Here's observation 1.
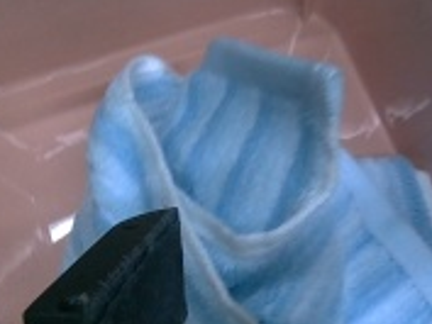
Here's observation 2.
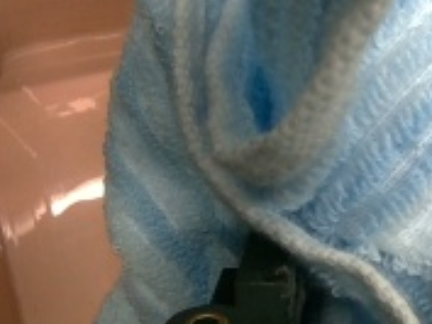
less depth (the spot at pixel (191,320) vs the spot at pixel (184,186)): spot at pixel (191,320)
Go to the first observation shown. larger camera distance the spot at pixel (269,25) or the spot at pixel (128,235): spot at pixel (269,25)
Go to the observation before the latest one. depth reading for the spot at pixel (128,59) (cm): 25
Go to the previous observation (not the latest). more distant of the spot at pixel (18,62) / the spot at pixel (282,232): spot at pixel (18,62)
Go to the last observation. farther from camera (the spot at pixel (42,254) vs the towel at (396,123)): spot at pixel (42,254)
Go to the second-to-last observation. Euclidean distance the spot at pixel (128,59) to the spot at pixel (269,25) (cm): 7
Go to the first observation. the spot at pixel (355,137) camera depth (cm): 23
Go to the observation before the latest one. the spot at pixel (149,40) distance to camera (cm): 25
